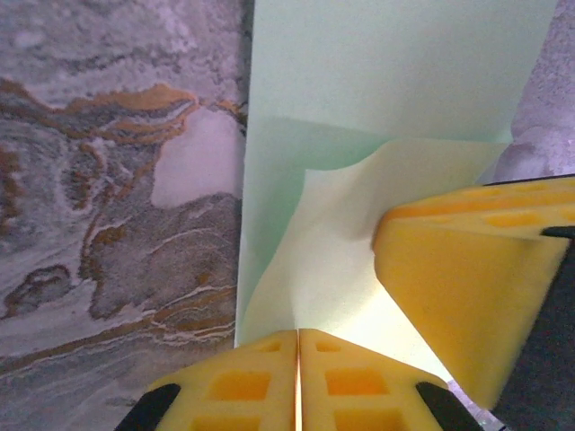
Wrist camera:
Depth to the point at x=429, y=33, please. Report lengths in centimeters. 7.9 centimeters.
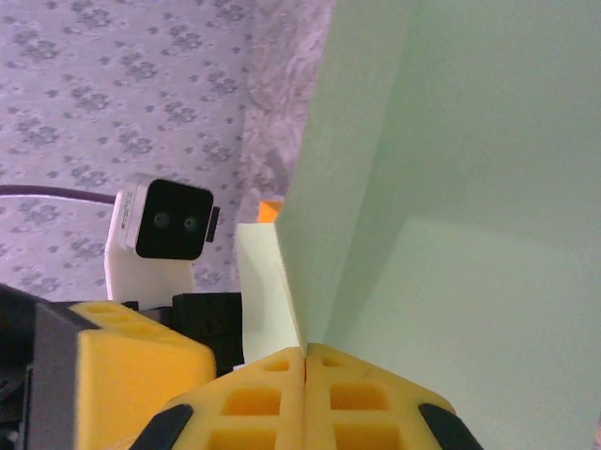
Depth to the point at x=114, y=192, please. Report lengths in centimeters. 57.3 centimeters.
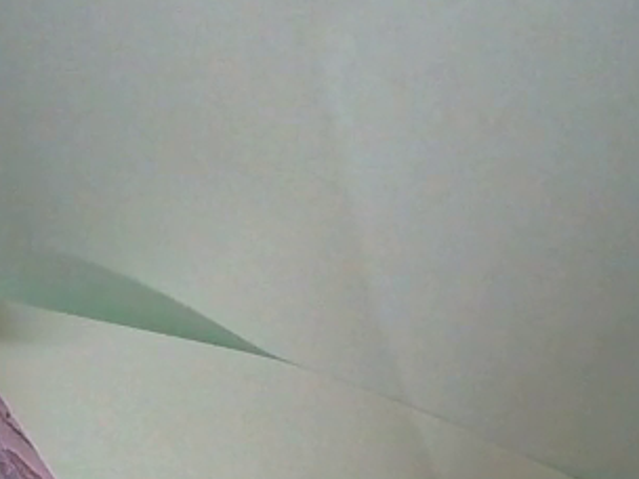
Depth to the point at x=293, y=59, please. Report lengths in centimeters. 9.1 centimeters.
